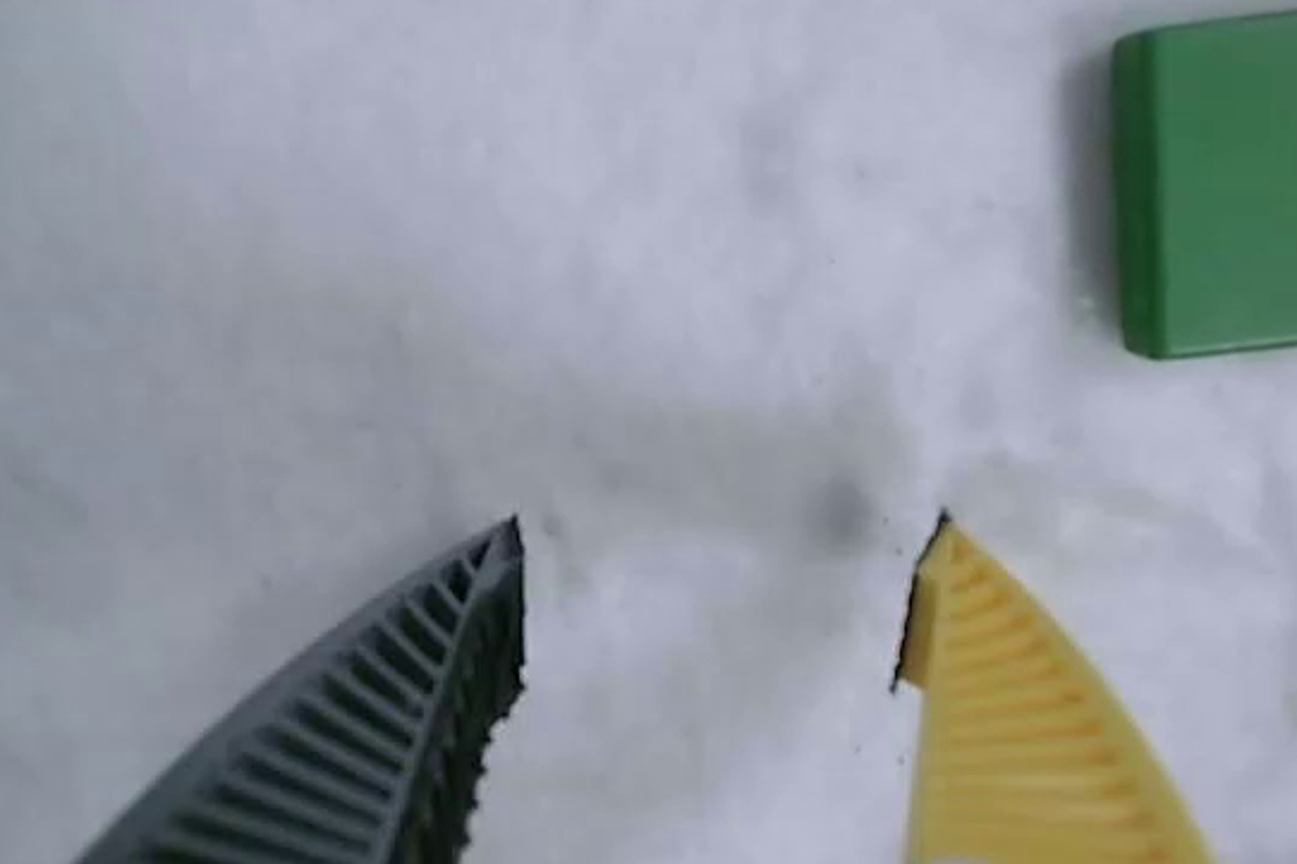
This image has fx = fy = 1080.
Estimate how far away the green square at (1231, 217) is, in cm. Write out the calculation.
Physical span ≈ 3.5 cm
Endpoints: (1231, 17), (1231, 350)
Apparent span = 350 - 17 = 333 px
Distance = focal length * physical span / apparent span = 1080 * 3.5 / 333 = 11.4 cm
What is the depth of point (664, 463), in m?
0.132
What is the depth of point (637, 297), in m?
0.129
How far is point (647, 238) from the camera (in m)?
0.128
